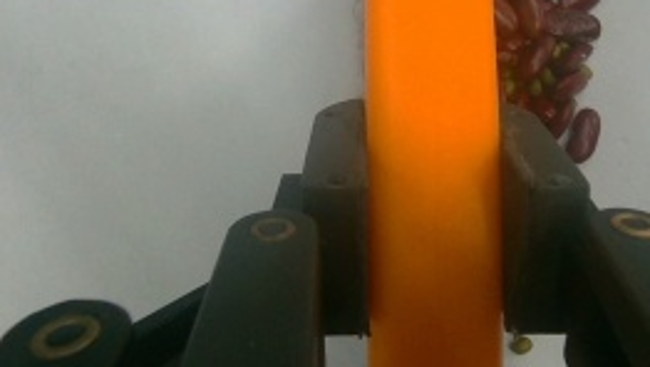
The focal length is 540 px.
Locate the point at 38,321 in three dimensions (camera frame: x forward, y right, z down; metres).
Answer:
(0.067, -0.033, 0.016)

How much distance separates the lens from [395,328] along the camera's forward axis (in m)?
0.086

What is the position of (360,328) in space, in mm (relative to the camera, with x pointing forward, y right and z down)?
(83, 6, 22)

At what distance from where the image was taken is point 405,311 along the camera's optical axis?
0.085 meters

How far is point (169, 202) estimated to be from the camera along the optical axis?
161mm

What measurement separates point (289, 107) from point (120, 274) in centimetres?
6.8

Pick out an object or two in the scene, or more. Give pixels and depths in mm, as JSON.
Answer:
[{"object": "beans", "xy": [549, 16], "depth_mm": 145}]

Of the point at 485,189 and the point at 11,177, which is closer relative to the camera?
the point at 485,189

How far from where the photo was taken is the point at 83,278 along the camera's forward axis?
16.3cm

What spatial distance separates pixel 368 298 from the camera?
0.083 m

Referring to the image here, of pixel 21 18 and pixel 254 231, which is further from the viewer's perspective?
pixel 21 18

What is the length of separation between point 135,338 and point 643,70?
150 millimetres

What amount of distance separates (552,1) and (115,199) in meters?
0.140

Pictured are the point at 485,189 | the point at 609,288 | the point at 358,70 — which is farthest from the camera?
the point at 358,70

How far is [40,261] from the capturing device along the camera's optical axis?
0.165m

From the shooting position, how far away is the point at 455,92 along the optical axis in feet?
0.265

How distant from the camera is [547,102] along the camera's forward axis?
5.72 inches

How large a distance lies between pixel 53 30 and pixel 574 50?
153 mm
